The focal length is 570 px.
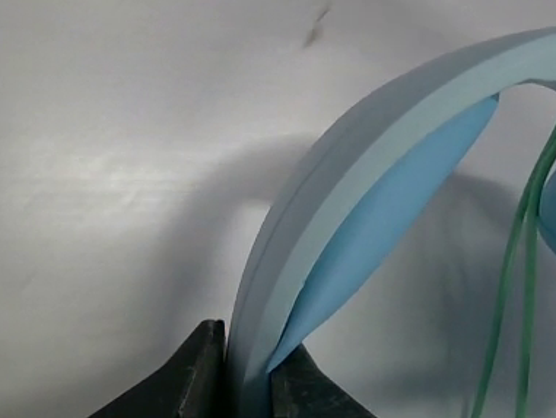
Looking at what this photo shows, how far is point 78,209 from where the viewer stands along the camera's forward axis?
0.15 meters

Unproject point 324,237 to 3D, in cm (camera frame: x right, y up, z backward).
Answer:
(0.8, -0.5, -10.2)

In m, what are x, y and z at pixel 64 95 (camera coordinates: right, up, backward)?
(-0.058, 0.030, -0.158)

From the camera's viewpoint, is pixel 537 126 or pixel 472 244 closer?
pixel 472 244

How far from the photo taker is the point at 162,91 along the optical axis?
170 mm

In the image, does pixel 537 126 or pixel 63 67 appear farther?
pixel 537 126

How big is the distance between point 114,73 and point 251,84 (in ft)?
0.14

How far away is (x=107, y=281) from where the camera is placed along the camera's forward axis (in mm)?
156

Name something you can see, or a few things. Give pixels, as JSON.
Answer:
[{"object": "thin green cable", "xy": [531, 278]}]

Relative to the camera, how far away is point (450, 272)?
8.27 inches

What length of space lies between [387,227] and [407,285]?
0.10m

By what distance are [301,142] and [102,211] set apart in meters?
0.07

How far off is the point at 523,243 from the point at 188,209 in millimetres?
137

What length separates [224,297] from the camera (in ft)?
0.56

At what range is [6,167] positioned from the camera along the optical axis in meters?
0.15

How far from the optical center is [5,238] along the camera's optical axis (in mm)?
146

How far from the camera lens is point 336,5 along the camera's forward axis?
0.20m

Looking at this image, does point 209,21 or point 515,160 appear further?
point 515,160
